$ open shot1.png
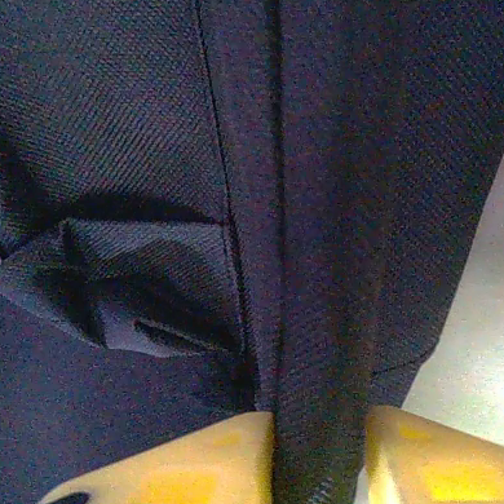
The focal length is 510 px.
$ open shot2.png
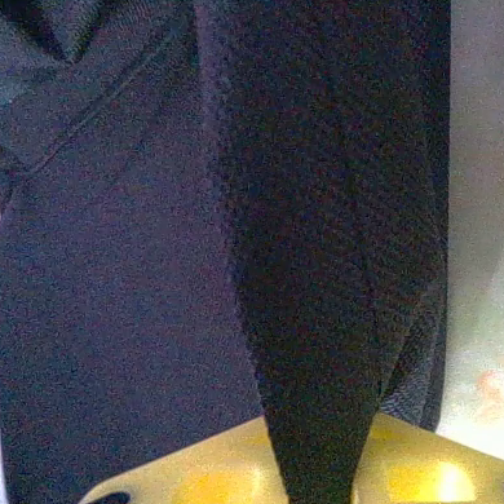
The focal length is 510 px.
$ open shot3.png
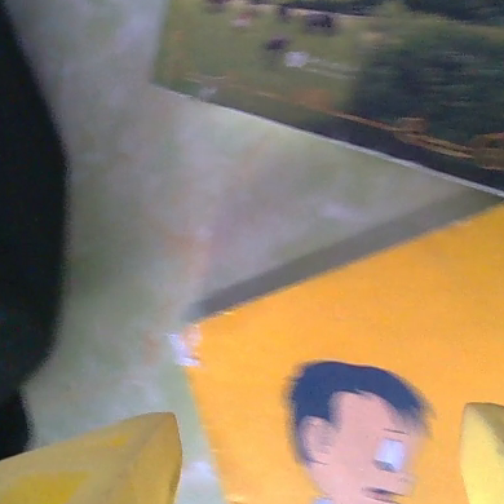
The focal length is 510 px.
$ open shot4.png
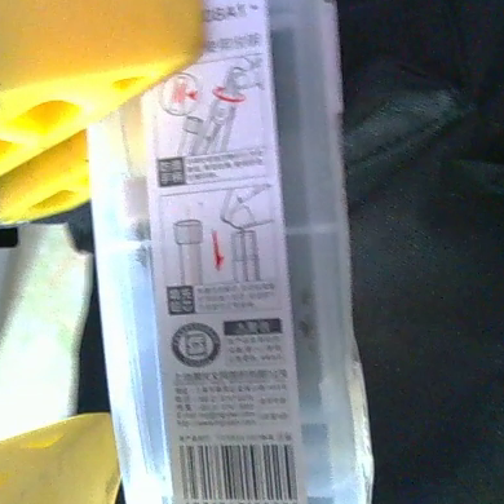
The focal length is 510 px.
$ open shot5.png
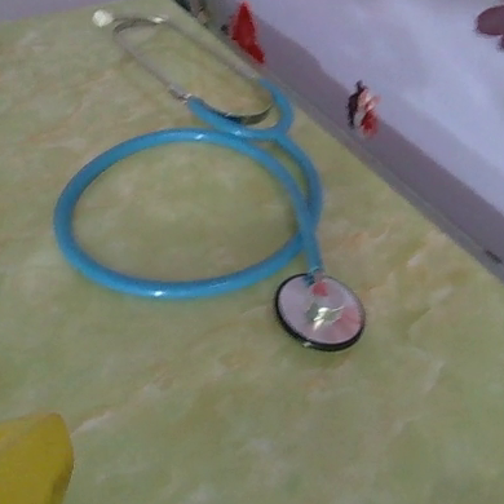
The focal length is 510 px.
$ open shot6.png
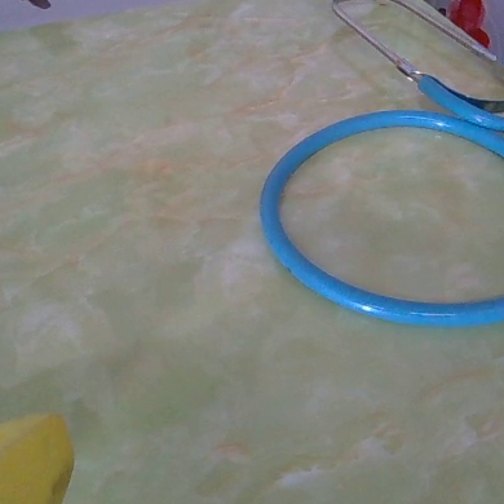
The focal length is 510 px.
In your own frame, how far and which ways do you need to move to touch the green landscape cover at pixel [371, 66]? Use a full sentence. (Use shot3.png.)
Relative to the gripper's fingertips, the green landscape cover at pixel [371, 66] is positioned 1.6 cm to the right, 5.5 cm up and 8.6 cm forward.
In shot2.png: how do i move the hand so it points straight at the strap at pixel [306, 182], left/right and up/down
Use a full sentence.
Lining the jaws up with the strap at pixel [306, 182] requires a translation of 0.2 cm to the left and 5.0 cm up.
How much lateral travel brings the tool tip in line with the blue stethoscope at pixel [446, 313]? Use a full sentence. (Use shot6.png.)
With respect to the gripper tips, the lateral displacement of the blue stethoscope at pixel [446, 313] is 4.8 cm to the right.
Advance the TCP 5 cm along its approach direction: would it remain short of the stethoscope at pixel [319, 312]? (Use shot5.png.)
Yep
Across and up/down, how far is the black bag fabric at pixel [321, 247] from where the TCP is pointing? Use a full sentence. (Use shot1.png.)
To point right at the black bag fabric at pixel [321, 247], I need to shift 0.0 cm to the right and 3.6 cm up.
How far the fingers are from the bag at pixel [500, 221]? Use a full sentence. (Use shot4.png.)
The gap between the jaw tips and the bag at pixel [500, 221] is about 9.2 cm.
